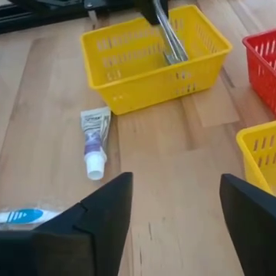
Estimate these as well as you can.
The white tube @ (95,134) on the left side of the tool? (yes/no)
yes
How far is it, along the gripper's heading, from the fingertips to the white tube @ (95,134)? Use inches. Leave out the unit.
5.7
